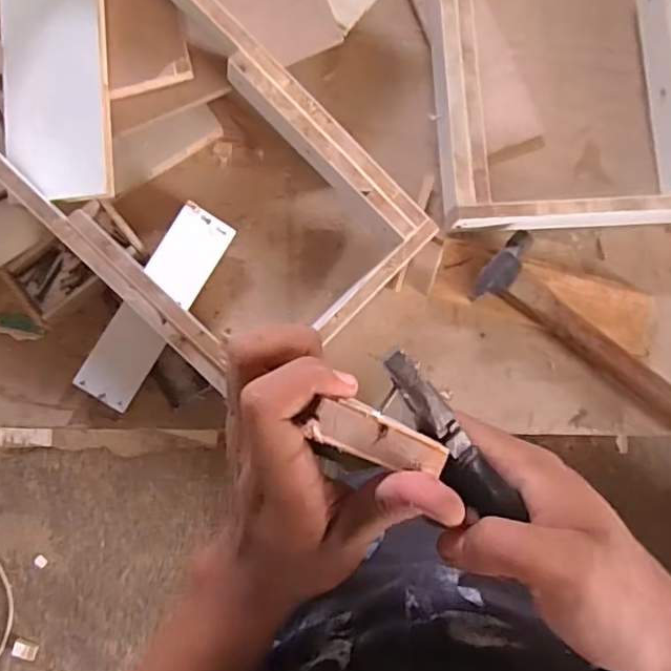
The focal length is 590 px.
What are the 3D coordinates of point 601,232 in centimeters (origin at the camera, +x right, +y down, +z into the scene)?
(29.2, -11.7, 71.3)

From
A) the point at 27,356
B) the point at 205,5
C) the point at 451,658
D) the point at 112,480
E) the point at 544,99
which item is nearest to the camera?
the point at 451,658

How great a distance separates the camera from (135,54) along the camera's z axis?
0.609 meters

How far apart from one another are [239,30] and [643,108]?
0.460 meters

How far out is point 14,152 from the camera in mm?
611

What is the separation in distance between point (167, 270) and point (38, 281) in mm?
153

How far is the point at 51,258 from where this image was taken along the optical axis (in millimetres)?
644

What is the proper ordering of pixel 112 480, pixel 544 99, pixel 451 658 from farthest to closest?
1. pixel 112 480
2. pixel 544 99
3. pixel 451 658

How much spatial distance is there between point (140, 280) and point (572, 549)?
46.0 centimetres

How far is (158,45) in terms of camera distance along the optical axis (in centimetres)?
61.4

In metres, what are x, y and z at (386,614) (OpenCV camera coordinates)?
(0.028, 0.166, 0.361)

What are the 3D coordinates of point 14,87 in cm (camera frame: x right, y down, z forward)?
(-35.2, -27.0, 60.0)

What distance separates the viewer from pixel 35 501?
1278 millimetres

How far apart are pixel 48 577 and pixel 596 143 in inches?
52.34

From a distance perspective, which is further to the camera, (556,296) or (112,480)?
(112,480)

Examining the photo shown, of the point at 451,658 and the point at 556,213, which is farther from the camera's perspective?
the point at 556,213

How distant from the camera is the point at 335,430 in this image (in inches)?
9.64

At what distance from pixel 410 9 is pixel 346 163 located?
25.6cm

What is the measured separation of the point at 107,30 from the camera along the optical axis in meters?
0.598

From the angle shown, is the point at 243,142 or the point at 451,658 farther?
the point at 243,142

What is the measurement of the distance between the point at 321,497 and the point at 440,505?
0.054 meters

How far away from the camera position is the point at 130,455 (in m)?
1.358

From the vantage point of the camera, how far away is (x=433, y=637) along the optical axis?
0.346 metres
